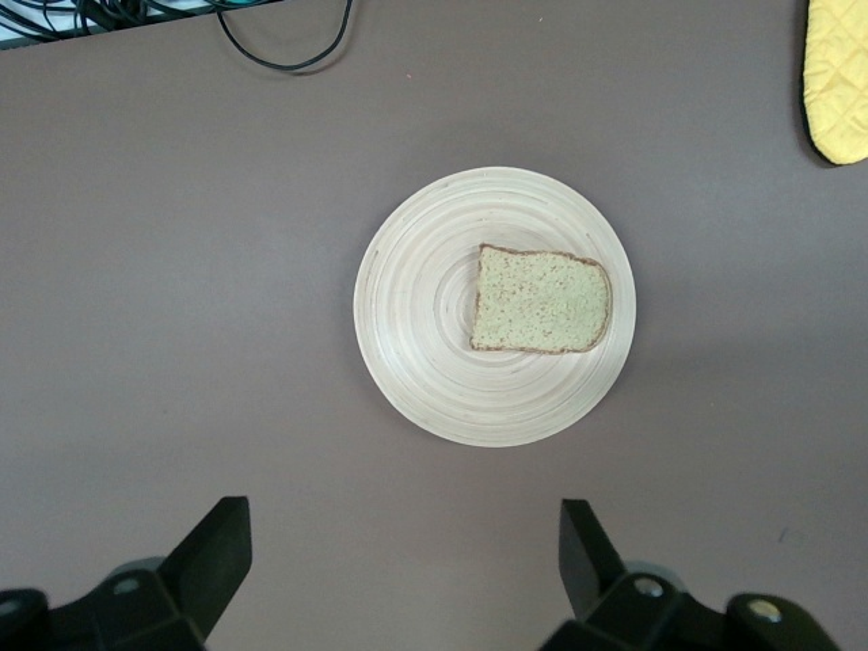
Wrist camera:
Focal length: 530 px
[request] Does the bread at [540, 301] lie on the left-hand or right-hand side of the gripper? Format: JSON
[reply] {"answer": "right"}
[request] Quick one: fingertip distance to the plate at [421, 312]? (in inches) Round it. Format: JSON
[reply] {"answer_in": 17}
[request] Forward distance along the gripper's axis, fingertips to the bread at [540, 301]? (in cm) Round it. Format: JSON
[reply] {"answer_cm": 41}
